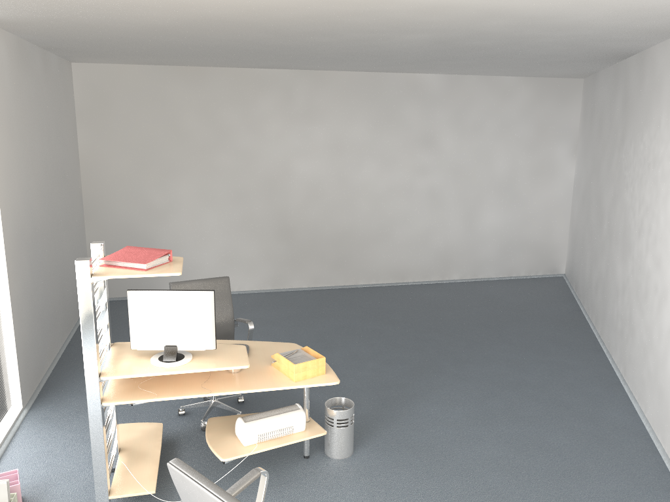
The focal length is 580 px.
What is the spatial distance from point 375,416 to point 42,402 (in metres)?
2.77

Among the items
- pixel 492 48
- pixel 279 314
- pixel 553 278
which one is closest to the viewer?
pixel 492 48

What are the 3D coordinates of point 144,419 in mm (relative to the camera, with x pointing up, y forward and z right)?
(-1330, 4580, -1500)

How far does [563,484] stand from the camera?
12.5 feet

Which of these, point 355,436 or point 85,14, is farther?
point 355,436

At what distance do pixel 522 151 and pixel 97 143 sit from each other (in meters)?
5.87

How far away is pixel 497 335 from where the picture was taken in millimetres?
6493

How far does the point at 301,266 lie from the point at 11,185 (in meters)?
4.19

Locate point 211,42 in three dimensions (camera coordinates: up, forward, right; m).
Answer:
(1.84, 5.11, -1.09)

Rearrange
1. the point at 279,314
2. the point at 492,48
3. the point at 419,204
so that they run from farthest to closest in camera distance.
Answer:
1. the point at 419,204
2. the point at 279,314
3. the point at 492,48

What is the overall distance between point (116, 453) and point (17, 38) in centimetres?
351

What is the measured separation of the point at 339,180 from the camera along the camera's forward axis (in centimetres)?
801

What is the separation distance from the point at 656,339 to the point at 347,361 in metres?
2.71

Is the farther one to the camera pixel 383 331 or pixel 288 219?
pixel 288 219

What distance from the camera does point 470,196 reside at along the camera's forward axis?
851 cm

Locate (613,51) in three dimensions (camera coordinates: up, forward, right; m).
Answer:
(1.89, 5.49, 2.64)

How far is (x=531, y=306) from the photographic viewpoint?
24.8 ft

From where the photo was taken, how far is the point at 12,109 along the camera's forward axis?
467 centimetres

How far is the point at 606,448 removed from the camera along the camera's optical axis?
4.24 m

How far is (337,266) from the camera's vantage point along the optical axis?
27.1 ft

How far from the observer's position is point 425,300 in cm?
778

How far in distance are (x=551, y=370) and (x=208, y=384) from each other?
3519mm

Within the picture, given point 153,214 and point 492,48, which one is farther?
point 153,214
